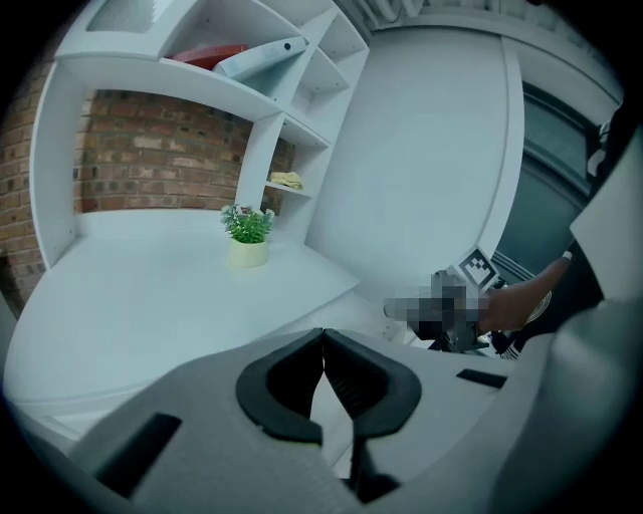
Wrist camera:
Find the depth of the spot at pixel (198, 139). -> 438 mm from the camera.
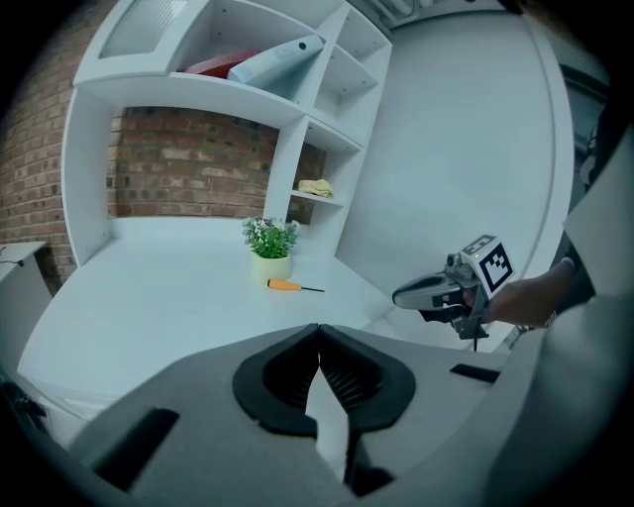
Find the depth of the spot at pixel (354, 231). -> 1020 mm from the camera.
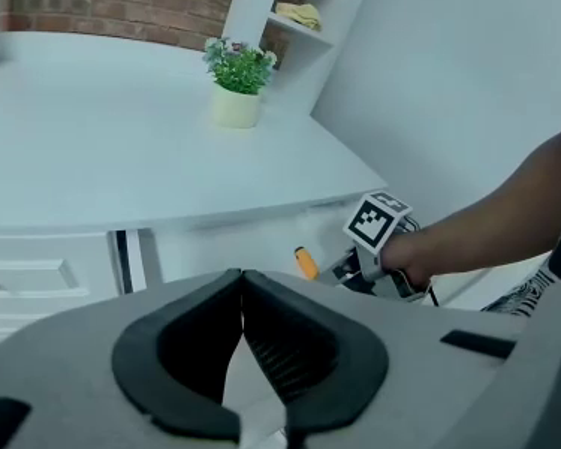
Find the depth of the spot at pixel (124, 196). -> 235 mm from the camera.
